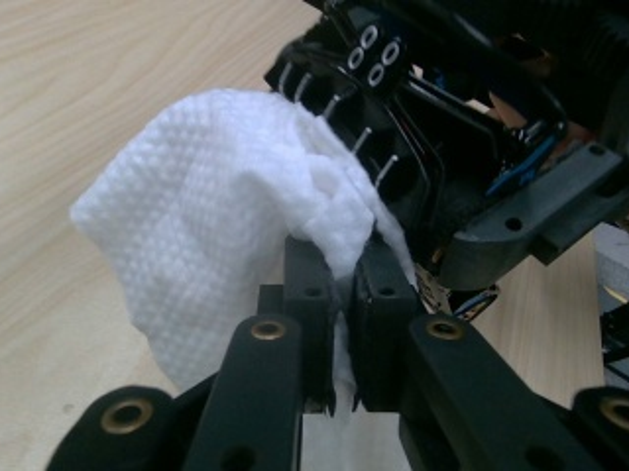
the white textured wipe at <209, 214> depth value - 3.9 in
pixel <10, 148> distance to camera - 8.2 in
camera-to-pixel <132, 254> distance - 4.4 in
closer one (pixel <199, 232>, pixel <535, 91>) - pixel <535, 91>
